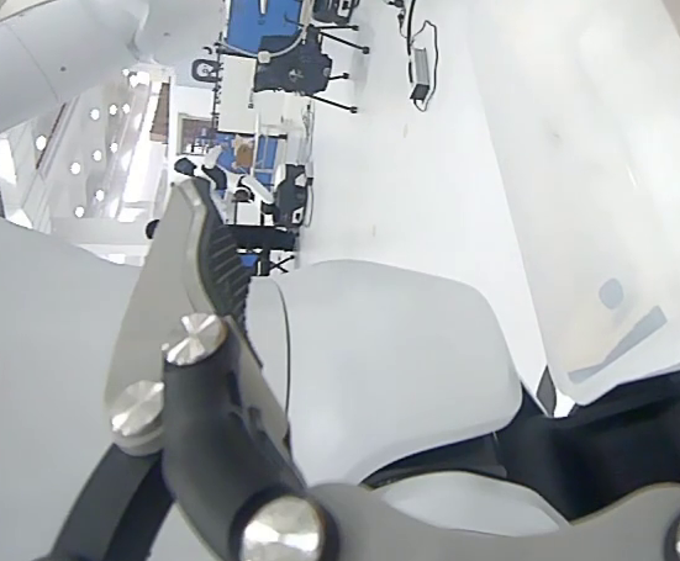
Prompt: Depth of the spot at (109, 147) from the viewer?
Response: Maybe 552.1 cm.

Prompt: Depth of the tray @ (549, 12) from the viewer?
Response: Maybe 39.3 cm.

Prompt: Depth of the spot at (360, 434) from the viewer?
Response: Maybe 45.5 cm.

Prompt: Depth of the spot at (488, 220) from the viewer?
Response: Maybe 212.1 cm.

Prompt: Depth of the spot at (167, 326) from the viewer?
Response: Maybe 9.9 cm.

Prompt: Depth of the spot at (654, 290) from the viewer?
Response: Maybe 35.1 cm.

